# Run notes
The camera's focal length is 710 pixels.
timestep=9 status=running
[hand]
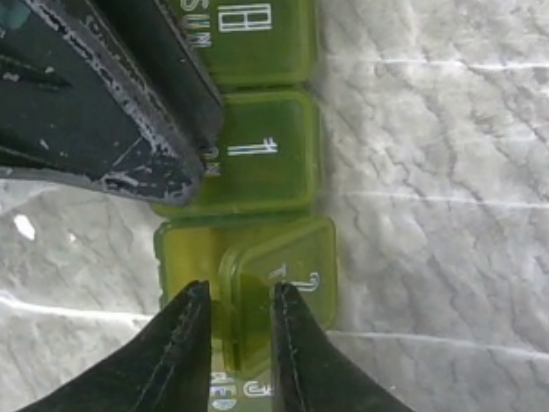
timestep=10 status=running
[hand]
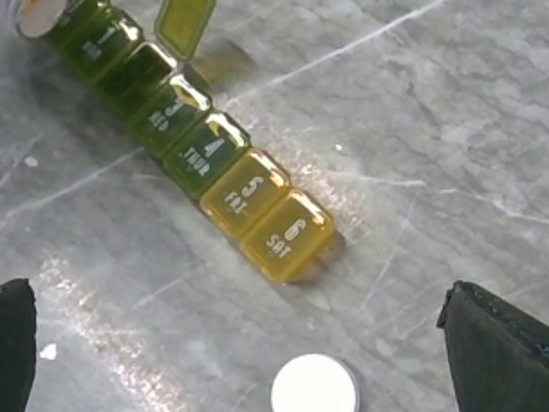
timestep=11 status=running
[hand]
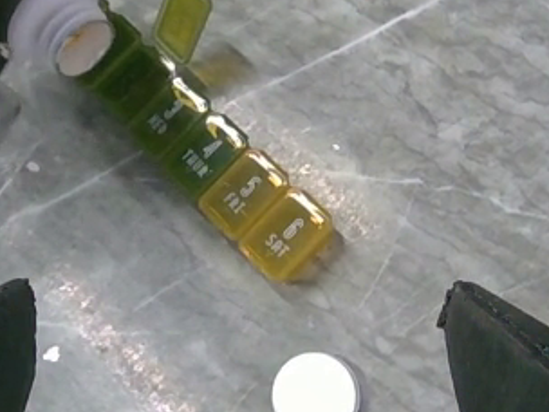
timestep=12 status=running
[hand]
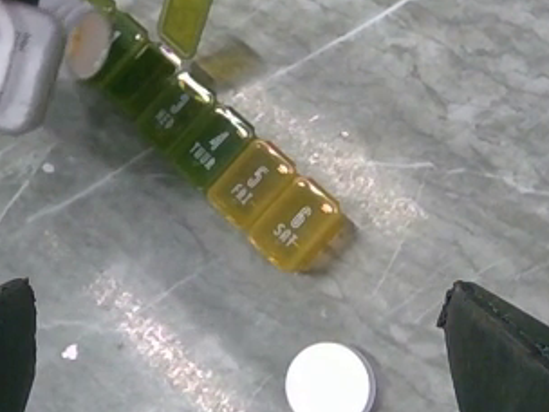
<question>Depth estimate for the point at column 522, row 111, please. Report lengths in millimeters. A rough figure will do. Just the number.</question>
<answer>334</answer>
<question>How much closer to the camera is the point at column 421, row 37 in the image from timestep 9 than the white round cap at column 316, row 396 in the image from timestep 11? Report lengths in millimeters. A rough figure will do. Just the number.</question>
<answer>147</answer>
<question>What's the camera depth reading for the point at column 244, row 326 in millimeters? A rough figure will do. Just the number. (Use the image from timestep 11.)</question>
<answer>350</answer>
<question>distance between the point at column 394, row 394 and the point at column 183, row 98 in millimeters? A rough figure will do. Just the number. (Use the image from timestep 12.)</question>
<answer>177</answer>
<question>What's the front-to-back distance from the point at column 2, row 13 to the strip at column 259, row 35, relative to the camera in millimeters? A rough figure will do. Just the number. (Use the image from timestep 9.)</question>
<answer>46</answer>
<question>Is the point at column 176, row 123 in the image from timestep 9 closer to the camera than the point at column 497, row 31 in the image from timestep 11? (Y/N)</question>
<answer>Y</answer>
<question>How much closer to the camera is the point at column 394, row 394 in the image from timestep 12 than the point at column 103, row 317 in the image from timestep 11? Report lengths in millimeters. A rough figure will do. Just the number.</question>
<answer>48</answer>
